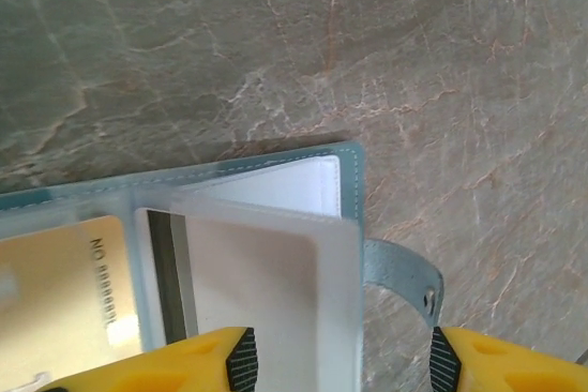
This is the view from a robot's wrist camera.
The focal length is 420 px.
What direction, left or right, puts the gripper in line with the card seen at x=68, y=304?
To reach the card seen at x=68, y=304, the hand has to go left.
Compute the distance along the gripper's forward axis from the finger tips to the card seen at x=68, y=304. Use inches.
The remaining forward travel before the fingers are even with the card seen at x=68, y=304 is 0.3 inches.
